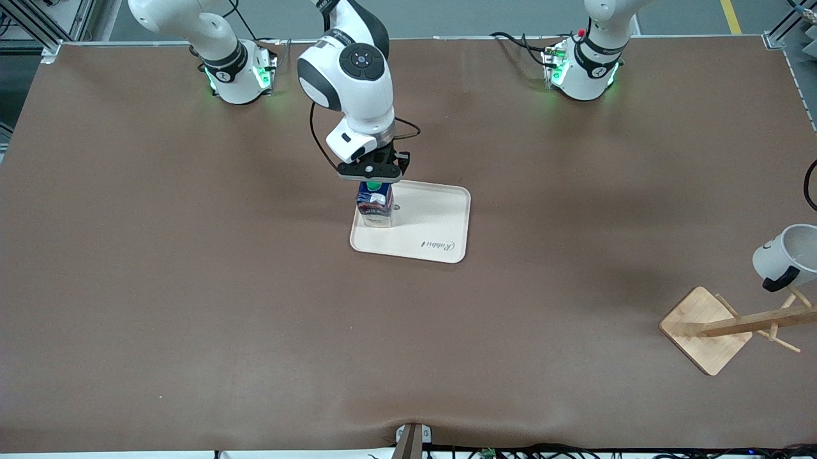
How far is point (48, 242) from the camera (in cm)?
113.7
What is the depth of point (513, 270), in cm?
108.3
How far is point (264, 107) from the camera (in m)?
1.279
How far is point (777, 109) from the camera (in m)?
1.255
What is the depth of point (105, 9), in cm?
248.8
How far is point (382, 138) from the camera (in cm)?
75.2
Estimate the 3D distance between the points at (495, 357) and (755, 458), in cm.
59.3
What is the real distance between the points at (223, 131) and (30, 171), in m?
0.557
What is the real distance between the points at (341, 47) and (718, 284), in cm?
106.7
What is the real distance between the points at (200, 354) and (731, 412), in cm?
125.2
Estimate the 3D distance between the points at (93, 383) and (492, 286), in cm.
99.5
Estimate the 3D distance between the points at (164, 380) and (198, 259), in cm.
30.5
